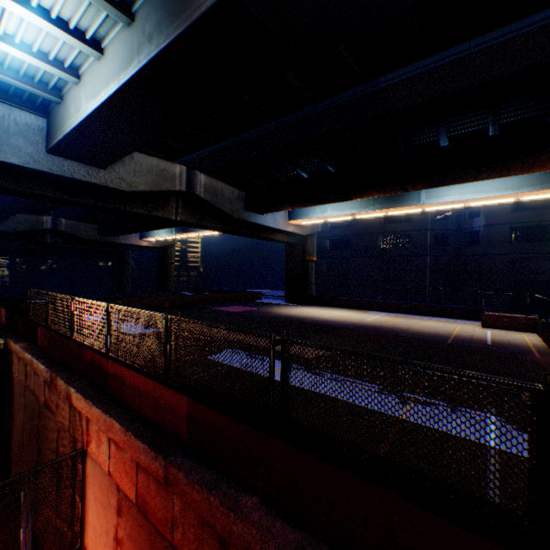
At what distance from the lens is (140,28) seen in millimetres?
6379

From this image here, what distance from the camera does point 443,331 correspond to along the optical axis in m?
15.5

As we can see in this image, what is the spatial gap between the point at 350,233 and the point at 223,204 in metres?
23.2

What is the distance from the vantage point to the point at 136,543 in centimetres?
519

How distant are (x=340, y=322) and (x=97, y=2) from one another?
16.8 metres

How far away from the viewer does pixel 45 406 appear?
8.90 meters

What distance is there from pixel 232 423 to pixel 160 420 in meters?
1.98

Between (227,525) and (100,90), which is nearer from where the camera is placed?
(227,525)

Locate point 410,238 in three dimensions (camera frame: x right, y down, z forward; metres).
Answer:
(16.00, -4.32, 32.50)

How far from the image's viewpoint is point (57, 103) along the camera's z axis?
32.2 ft

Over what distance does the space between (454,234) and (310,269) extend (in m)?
17.8

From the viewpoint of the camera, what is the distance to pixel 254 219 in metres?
20.7

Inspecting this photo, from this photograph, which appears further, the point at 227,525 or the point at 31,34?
the point at 31,34

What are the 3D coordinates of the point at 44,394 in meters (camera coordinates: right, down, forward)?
(-7.46, 3.85, 8.89)

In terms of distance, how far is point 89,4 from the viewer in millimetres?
6391

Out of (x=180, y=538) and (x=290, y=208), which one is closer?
(x=180, y=538)

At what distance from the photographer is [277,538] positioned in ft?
9.92

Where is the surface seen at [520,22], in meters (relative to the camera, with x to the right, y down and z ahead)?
(7.26, -7.47, 8.14)

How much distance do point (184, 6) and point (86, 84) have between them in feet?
16.8

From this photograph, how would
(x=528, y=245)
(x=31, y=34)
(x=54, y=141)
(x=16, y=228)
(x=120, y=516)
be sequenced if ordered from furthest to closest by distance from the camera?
(x=16, y=228), (x=528, y=245), (x=54, y=141), (x=31, y=34), (x=120, y=516)

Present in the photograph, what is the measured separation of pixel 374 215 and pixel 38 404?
69.0 ft

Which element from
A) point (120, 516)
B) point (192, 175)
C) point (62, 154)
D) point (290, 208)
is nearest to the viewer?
point (120, 516)

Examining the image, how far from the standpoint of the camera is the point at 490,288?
27.8 m
